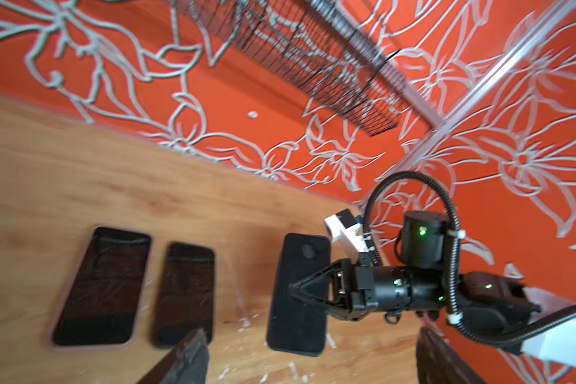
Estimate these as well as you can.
Which side of centre would the plain black phone at (x=186, y=291) appear on in a copy of this photo wrongly mirrored left-to-right once, right or left?
right

Which vertical edge of the picture, left or right, is nearest to the plain black phone at (x=186, y=291)?
left

Suppose a hand presses on the camera-view left side of the pink-rimmed phone at (x=104, y=287) and shoves it sideways; will the pink-rimmed phone at (x=104, y=287) go toward the gripper or away from the gripper?
toward the gripper

